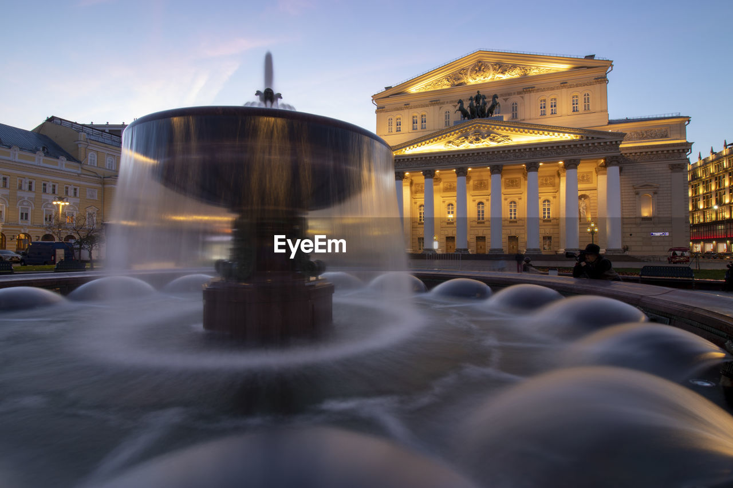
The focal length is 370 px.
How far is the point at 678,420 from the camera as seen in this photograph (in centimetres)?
221

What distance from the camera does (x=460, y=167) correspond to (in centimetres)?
3834

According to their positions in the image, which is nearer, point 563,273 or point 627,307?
point 627,307

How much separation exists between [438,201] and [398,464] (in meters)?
43.8

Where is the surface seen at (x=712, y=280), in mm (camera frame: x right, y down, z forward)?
(12444, 1299, 13336)

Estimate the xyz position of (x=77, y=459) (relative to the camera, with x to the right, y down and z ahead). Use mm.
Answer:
(-1806, 1343, 2311)

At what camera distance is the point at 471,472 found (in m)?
2.16

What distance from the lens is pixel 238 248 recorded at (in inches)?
201

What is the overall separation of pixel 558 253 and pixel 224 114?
37.0 metres

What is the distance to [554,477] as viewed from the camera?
192 centimetres

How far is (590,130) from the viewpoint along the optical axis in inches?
1328

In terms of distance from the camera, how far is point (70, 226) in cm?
4053

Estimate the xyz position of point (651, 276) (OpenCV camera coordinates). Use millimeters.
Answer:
(9357, 1051, 12141)

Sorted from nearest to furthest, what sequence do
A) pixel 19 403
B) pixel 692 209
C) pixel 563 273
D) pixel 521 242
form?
pixel 19 403 < pixel 563 273 < pixel 521 242 < pixel 692 209

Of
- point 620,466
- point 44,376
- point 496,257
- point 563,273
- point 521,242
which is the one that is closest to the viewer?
point 620,466

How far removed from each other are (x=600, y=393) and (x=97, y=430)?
355cm

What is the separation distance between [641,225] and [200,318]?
45.2 meters

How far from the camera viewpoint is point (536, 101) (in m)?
41.6

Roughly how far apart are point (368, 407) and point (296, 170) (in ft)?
10.4

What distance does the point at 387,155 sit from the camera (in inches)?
252

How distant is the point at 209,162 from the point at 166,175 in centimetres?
74

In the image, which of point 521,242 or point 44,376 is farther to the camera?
point 521,242

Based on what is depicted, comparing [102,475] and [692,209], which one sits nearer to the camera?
[102,475]
